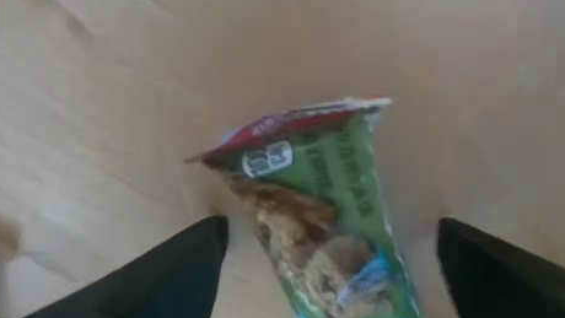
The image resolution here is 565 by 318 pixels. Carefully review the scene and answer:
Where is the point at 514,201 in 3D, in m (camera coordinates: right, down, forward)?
(0.056, 0.010, 0.094)

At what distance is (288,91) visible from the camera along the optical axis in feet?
0.280

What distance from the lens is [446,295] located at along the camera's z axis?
10.7 centimetres

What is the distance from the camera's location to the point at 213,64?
3.29 inches

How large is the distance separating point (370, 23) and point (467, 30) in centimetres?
1.9

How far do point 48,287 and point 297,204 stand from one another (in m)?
0.077

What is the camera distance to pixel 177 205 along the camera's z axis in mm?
99

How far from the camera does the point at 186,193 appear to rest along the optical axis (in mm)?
97

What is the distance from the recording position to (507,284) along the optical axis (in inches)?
2.98

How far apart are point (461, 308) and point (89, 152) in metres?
0.095

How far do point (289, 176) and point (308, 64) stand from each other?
2.4 cm

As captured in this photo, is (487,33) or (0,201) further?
(0,201)

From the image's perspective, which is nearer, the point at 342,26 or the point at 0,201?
the point at 342,26

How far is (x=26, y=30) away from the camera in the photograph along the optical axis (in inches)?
3.23

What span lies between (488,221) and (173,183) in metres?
0.078

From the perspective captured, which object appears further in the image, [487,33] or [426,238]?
[426,238]

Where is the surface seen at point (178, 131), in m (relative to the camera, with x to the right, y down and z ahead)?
(-0.023, -0.006, 0.090)

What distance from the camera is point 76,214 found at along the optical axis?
0.332 ft

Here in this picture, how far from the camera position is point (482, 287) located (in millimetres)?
85

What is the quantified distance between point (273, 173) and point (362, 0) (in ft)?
0.128

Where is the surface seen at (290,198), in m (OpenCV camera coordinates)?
(0.002, 0.009, 0.087)
